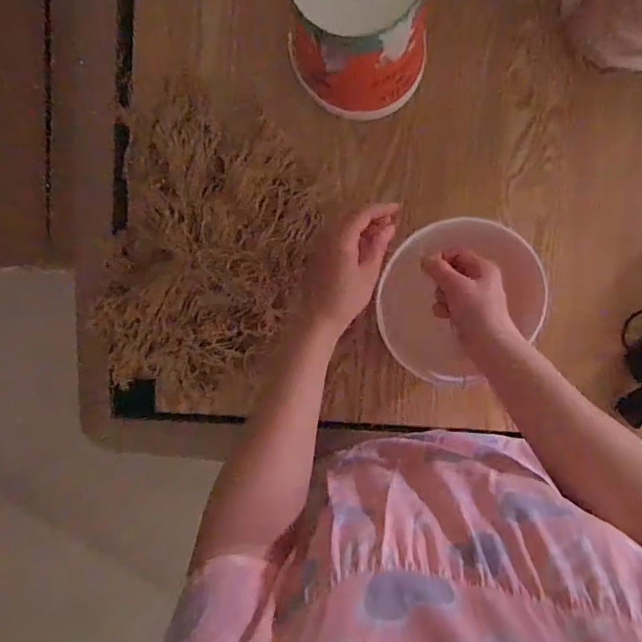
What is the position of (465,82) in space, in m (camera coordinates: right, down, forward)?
(0.180, -0.296, 0.618)

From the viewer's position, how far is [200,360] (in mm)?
612

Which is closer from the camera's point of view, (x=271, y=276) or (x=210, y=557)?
(x=210, y=557)

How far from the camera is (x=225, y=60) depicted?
625mm

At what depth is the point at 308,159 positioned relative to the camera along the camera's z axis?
1.980 feet

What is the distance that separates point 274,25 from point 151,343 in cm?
41.3

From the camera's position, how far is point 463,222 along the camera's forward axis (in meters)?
0.475

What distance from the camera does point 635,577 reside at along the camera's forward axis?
0.273 meters

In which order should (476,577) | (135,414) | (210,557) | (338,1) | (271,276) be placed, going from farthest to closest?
(135,414) > (271,276) > (338,1) > (210,557) > (476,577)

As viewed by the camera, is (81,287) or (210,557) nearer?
(210,557)

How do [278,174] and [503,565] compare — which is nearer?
[503,565]

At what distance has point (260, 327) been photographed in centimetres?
60.1

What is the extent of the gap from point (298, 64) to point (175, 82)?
15.0 cm

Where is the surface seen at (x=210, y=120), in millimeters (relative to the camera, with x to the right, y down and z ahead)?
(-131, -239, 613)

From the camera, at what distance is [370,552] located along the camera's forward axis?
0.313 m

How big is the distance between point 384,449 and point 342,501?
0.147 meters

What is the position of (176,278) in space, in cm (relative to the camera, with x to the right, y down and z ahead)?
(-16.2, -4.7, 57.3)

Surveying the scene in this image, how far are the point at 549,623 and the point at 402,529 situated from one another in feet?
0.346

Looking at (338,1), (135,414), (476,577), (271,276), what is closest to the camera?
(476,577)

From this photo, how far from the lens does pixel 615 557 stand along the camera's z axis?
11.37 inches

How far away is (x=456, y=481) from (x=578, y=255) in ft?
1.249

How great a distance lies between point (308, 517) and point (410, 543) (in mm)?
108

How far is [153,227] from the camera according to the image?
584 mm
